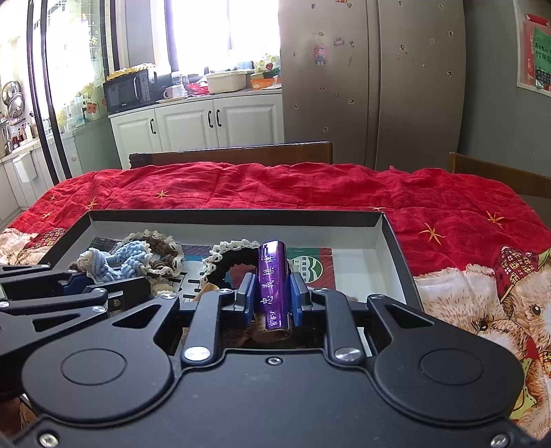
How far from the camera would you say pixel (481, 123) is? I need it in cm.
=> 87.3 centimetres.
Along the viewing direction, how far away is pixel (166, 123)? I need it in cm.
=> 158.9 centimetres.
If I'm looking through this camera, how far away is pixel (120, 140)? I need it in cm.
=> 170.2 centimetres.
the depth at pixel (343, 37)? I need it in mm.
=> 889 millimetres.
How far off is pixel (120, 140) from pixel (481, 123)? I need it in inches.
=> 93.6 inches.
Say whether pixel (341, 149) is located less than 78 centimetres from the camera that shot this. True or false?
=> False.
